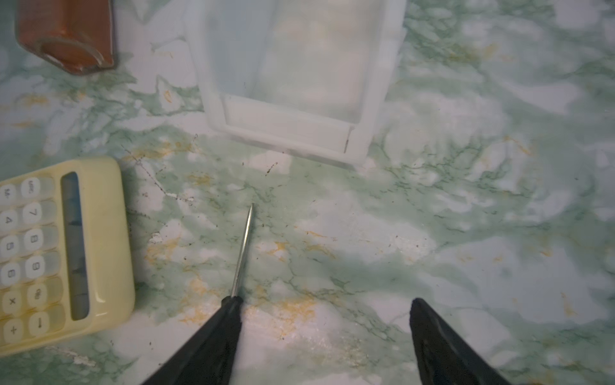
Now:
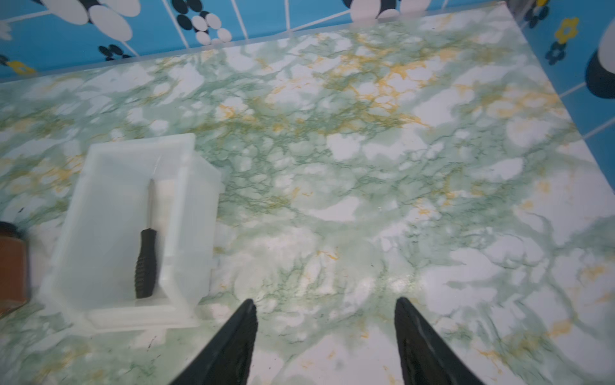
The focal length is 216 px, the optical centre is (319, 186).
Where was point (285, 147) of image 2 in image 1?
out of view
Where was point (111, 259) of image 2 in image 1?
[244, 38]
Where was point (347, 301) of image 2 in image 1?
[532, 207]
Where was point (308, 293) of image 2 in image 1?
[482, 181]
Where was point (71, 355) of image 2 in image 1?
[171, 148]
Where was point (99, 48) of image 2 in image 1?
out of view
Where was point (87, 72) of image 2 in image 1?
out of view
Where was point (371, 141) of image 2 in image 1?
out of view
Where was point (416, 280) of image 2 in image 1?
out of view
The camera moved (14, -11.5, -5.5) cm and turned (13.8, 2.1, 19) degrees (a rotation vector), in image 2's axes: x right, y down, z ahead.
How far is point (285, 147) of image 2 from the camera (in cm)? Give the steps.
In image 1: out of view, so can't triangulate
Depth ≈ 30.6 cm
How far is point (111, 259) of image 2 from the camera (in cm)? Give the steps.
In image 1: (244, 38)
Lens distortion: small, but non-square pixels can throw off triangulation
Depth ≈ 23.6 cm
